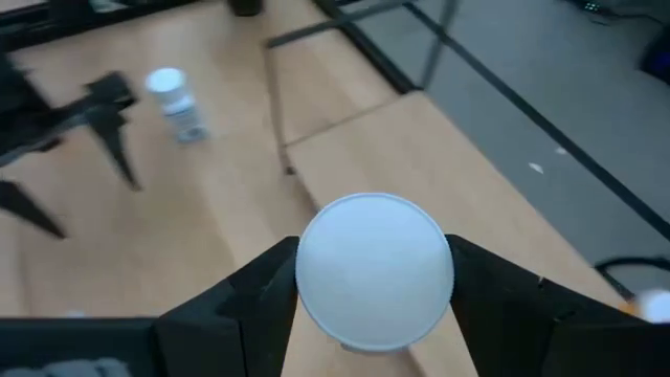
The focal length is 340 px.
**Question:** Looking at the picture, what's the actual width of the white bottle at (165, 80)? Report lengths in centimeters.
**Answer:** 3.6 cm.

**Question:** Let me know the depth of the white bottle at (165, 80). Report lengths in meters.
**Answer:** 0.374 m.

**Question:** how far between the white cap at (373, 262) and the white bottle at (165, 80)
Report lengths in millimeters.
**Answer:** 370 mm.

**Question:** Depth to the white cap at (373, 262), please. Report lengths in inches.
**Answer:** 3.8 in.

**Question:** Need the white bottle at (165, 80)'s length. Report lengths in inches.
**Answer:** 3.6 in.

